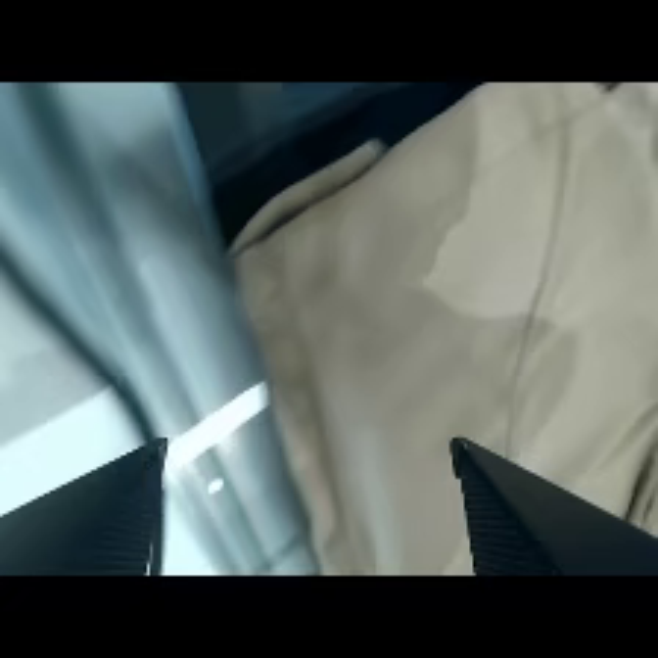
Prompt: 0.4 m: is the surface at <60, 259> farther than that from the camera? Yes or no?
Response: No.

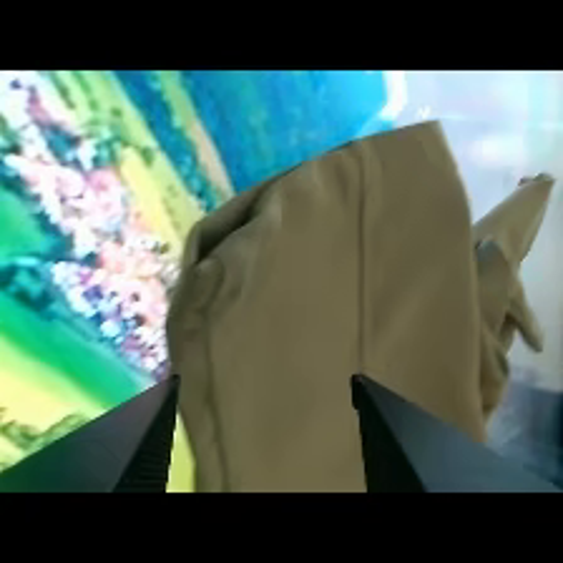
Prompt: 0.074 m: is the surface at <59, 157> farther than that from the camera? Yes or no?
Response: Yes.

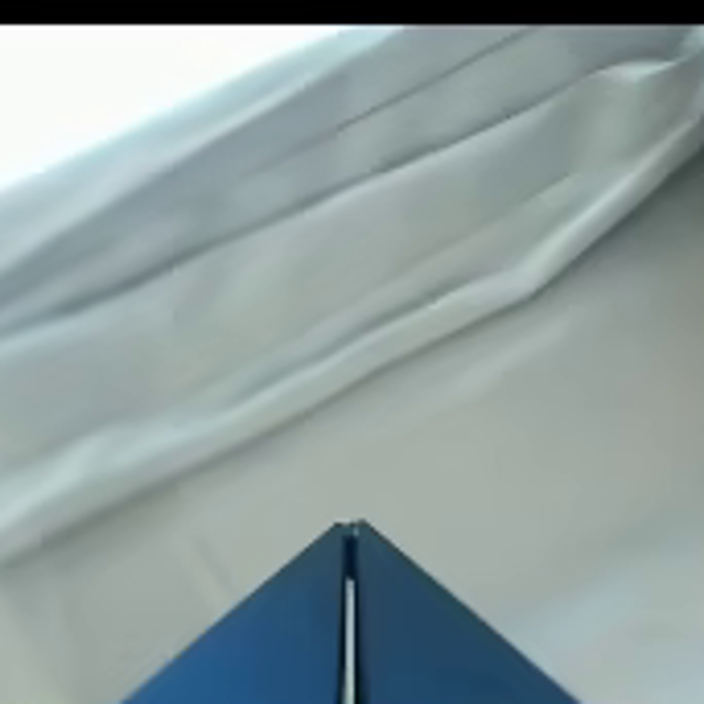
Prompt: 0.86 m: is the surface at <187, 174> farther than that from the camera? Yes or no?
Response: No.

